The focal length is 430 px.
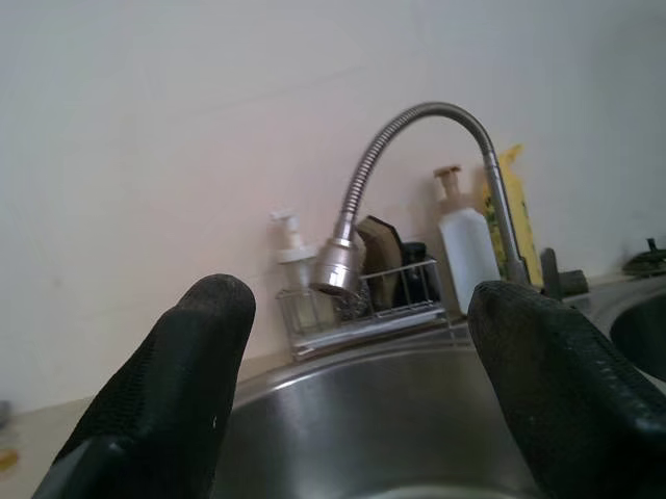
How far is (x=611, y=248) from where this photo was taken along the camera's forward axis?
575mm

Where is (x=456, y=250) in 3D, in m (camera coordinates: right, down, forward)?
(0.147, 0.001, 0.523)

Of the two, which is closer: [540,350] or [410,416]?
[540,350]

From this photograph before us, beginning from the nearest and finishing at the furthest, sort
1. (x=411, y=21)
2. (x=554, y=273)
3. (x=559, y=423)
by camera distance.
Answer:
1. (x=559, y=423)
2. (x=554, y=273)
3. (x=411, y=21)

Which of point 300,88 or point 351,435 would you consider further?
point 300,88

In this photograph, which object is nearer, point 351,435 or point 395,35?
point 351,435

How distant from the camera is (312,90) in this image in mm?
578

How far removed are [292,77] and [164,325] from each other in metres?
0.564

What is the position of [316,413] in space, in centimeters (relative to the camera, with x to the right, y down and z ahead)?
(-2.2, 18.1, 46.7)

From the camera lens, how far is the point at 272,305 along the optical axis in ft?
1.934

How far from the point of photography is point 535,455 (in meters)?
0.076

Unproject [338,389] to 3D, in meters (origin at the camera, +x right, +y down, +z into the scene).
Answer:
(0.002, 0.158, 0.478)

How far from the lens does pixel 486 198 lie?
1.792ft

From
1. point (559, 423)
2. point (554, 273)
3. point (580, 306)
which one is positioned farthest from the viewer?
point (580, 306)

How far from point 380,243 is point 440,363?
0.152 metres

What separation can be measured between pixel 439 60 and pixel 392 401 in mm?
444

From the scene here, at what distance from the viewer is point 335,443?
18.05 inches

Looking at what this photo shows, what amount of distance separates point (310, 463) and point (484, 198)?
380 mm

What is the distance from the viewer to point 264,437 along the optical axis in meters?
0.442

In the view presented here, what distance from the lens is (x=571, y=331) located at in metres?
0.069

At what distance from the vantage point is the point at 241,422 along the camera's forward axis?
439 mm

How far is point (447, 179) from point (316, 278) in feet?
0.877

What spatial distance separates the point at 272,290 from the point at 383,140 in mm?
279
